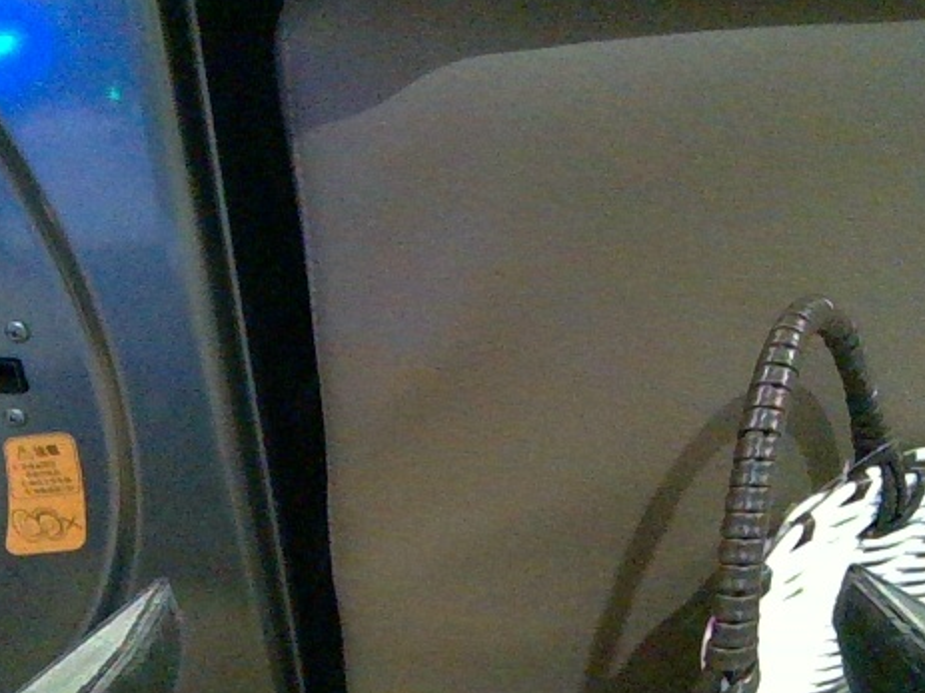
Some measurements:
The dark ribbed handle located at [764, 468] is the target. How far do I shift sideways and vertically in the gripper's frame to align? Go 79 millimetres right and 45 millimetres down.
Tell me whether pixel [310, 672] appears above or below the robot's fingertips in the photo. Pixel [310, 672] appears below the robot's fingertips in the photo.
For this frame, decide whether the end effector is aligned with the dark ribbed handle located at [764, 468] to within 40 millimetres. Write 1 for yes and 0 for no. 0
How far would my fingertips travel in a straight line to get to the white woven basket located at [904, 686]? I estimate 48 millimetres.
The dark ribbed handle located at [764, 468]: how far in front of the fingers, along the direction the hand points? 95 millimetres in the pointing direction.
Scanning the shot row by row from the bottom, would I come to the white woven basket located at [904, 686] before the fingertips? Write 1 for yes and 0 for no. 1.
